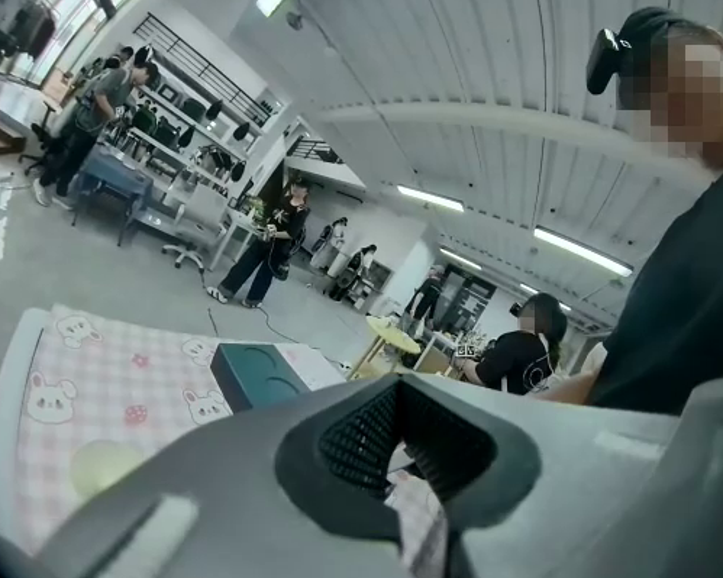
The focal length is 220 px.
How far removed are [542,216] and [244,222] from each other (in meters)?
3.732

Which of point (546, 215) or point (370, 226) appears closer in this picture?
point (546, 215)

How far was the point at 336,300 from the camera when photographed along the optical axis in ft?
15.805

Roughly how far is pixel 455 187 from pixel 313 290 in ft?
10.713

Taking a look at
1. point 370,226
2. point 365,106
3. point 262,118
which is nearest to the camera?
point 365,106

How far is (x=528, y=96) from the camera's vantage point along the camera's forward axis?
977mm

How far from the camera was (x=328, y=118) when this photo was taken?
276.9 centimetres

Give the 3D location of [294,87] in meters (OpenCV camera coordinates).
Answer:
(-1.113, -2.938, 2.478)

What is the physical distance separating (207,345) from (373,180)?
451.5 cm

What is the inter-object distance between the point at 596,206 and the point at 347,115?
10.600ft

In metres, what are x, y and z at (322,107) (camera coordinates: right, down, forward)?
(-0.732, -2.887, 2.877)

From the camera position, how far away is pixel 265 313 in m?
2.502

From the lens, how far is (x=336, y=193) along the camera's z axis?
540.0 centimetres

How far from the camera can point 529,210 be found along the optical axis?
219.7 centimetres

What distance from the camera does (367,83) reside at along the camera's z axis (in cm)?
188.4

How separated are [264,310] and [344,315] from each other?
5.765ft

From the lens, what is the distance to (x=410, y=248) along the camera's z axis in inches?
171.47

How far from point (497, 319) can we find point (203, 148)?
5.844 meters

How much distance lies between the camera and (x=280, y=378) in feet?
1.454

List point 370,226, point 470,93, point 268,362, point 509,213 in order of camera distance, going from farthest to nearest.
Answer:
point 370,226 → point 509,213 → point 470,93 → point 268,362

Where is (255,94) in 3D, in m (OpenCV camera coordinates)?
(-4.015, -6.632, 5.781)

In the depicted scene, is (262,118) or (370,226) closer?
(370,226)

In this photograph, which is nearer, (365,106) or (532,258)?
(365,106)
